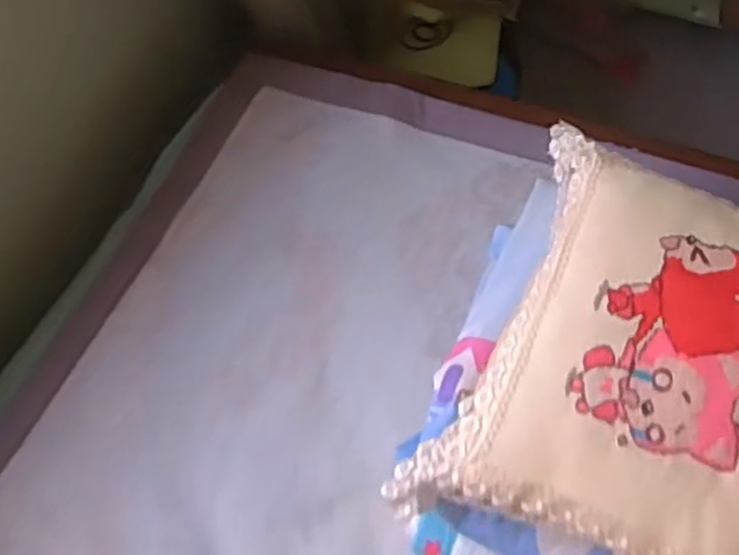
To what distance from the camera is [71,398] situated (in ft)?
3.558

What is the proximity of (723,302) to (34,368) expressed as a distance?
825 millimetres

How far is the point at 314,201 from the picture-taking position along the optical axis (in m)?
1.103

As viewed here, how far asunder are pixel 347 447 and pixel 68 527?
296 millimetres

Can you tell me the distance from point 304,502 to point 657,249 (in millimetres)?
478

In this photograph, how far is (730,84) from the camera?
160.5 cm

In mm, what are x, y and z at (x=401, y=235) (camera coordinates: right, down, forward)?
(47, -56, 1048)

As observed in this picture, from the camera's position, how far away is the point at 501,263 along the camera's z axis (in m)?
0.873

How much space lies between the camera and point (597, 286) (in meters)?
0.716

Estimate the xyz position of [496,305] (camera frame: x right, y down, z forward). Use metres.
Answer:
(0.133, 0.028, 0.829)

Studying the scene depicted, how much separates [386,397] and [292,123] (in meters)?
0.422

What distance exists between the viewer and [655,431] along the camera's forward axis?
669 mm

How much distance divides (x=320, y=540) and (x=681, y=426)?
1.392ft

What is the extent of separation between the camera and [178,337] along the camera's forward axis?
1077 millimetres

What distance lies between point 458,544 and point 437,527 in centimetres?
2.7

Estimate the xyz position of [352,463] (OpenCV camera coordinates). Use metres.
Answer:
(-0.007, 0.194, 0.953)

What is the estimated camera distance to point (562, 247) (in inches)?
29.70

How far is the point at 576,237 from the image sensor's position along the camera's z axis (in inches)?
29.38
